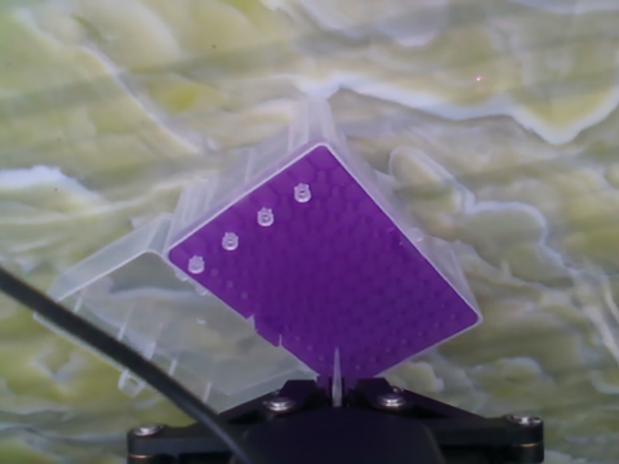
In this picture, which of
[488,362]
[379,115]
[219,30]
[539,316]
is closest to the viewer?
[219,30]

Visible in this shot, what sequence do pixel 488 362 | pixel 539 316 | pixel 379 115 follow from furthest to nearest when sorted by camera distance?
pixel 488 362 > pixel 539 316 > pixel 379 115

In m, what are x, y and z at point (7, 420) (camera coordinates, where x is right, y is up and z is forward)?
(-0.181, -0.113, 0.365)

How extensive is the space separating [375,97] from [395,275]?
0.246 feet

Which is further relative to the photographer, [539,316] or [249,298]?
[539,316]

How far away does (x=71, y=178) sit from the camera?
26.1 cm

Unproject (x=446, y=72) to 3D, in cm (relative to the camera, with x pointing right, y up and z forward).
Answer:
(5.6, 6.5, 23.5)

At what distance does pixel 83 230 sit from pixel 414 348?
164 millimetres

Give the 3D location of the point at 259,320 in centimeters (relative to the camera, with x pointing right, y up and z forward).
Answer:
(-2.2, -3.9, 25.7)

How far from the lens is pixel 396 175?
0.27 meters

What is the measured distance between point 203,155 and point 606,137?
0.18 m

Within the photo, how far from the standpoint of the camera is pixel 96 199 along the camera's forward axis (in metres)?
0.27

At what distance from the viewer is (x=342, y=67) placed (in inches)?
9.15

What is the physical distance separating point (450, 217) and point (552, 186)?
0.164 feet

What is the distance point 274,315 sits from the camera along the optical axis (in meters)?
0.26

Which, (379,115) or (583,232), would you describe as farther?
(583,232)

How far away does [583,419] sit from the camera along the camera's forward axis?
0.39 meters

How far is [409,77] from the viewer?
236 mm

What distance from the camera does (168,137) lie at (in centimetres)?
25.0

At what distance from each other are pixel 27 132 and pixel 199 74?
76 mm

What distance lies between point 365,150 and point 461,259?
0.09 metres

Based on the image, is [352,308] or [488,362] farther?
[488,362]

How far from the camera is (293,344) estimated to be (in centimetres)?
26.7
